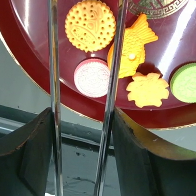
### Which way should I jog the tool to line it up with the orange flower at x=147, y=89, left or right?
right

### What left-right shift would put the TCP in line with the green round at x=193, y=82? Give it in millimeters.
right: 115

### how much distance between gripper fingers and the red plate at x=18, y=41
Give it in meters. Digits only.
0.105

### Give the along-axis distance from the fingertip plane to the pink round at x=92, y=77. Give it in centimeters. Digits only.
6.3

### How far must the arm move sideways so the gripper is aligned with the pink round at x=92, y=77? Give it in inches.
right: 0.4

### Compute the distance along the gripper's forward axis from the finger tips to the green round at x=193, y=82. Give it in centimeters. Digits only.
5.2

